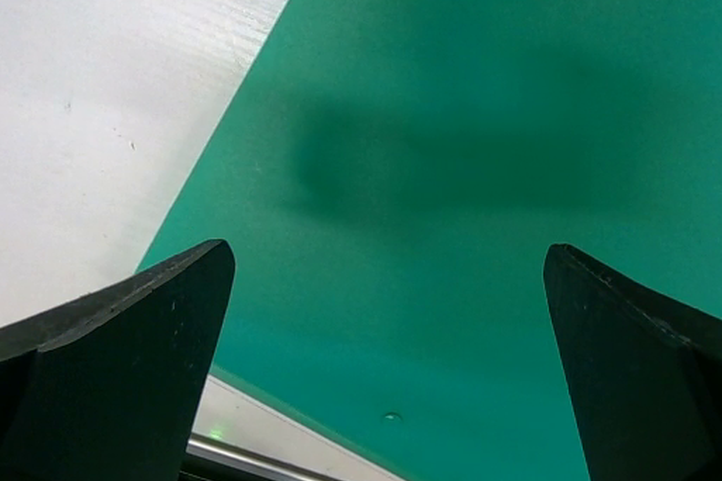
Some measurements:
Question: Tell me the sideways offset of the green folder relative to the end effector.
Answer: right by 6.0 cm

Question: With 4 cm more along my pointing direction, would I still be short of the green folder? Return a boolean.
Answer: true

